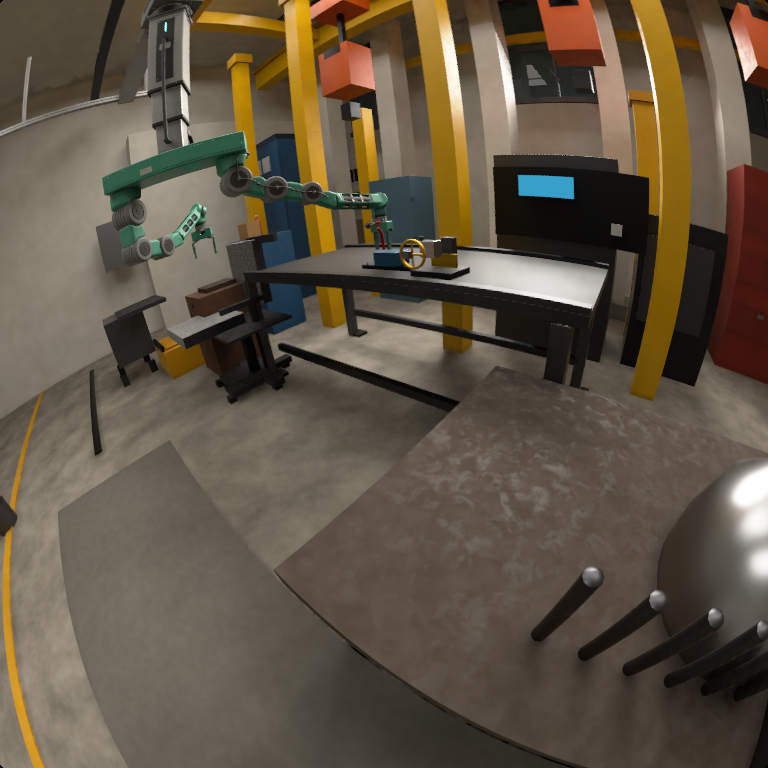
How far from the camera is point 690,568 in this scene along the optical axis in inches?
11.47

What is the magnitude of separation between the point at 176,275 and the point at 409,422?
4.45 meters

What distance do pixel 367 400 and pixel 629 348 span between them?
6.768 ft

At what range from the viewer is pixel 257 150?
3.64m

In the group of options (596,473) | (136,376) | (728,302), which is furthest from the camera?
(136,376)

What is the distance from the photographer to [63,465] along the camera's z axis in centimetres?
161.2

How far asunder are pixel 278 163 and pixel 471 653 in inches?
191.11

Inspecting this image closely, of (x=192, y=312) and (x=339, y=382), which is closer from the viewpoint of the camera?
(x=339, y=382)

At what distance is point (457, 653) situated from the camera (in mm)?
367

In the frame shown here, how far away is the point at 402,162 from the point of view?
12.628 ft

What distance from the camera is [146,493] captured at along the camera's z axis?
1413mm

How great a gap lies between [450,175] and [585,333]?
1347 mm

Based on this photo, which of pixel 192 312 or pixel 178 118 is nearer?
pixel 178 118

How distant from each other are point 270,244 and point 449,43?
247.0 cm

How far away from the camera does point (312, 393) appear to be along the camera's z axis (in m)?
2.21

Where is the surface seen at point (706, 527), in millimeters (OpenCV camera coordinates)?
(517, 230, 301)

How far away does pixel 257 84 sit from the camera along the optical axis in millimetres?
3655

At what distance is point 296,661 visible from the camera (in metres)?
0.75

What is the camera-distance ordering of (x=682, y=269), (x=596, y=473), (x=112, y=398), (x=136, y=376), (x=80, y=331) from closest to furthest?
(x=596, y=473)
(x=682, y=269)
(x=112, y=398)
(x=136, y=376)
(x=80, y=331)

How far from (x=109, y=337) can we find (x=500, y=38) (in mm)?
5535

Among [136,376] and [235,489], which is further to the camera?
[136,376]

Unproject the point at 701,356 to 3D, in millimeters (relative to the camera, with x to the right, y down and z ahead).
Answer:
(2385, -207, 1616)

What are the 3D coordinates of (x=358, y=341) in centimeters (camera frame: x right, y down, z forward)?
(-23.0, -38.3, 291.7)
